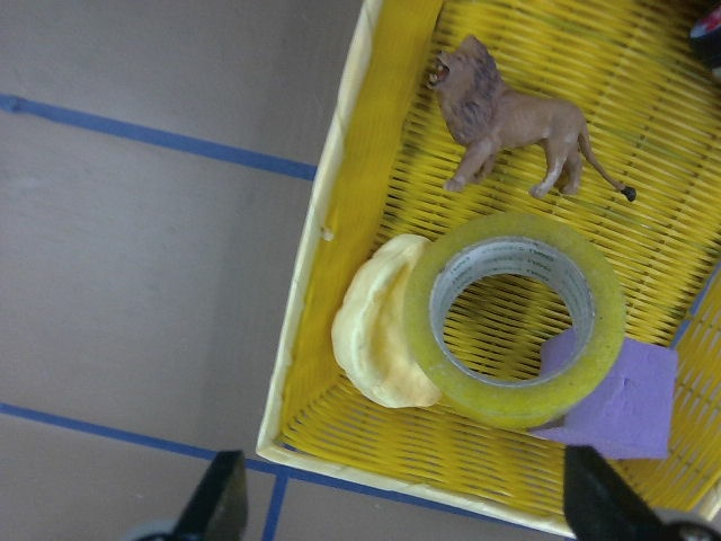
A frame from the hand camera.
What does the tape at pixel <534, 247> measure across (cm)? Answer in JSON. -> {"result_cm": 11}
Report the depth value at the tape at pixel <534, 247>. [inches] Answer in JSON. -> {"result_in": 11}
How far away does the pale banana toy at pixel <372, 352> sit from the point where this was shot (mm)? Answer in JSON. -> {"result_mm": 300}
